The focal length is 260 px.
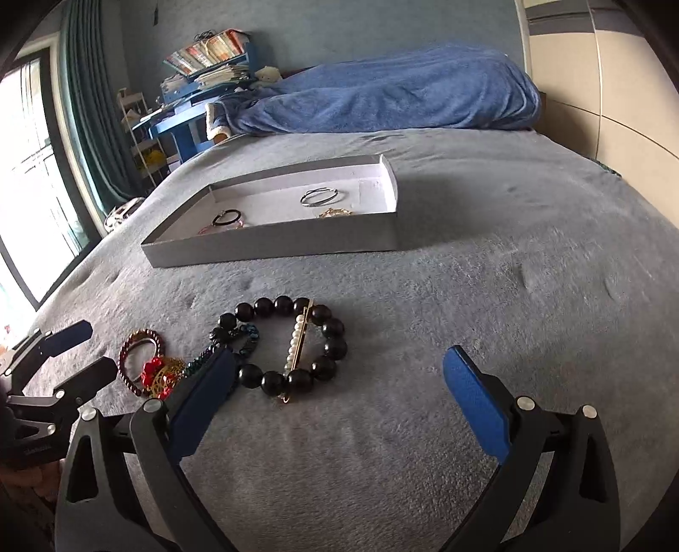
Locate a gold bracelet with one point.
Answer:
(335, 212)

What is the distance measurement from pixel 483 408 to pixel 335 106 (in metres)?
1.05

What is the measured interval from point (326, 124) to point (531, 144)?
0.73m

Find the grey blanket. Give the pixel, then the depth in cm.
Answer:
[509,276], 17.6 cm

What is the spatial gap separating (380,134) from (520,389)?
29.83 inches

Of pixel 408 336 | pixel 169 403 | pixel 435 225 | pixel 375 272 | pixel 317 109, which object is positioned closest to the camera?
pixel 169 403

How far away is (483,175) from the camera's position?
350mm

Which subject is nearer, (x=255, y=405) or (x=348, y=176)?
(x=255, y=405)

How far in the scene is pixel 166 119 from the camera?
3.943 ft

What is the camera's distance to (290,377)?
132mm

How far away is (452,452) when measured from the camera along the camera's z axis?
0.09 metres

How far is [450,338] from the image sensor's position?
0.15 m

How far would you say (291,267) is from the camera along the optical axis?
0.23 meters

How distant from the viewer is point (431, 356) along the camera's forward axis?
0.457 feet

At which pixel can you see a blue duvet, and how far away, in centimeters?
(394, 93), 78.9 centimeters

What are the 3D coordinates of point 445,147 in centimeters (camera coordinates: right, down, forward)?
(24.9, -30.0, 50.5)

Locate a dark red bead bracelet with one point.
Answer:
(143, 355)

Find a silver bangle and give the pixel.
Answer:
(322,196)

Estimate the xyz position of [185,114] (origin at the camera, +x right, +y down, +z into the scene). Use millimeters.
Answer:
(-943, -1027, 1184)

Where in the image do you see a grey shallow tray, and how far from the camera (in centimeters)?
(271, 248), 23.5 centimeters

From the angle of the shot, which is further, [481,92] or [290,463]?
[481,92]

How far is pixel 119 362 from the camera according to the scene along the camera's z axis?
157 millimetres

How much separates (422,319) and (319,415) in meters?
0.09
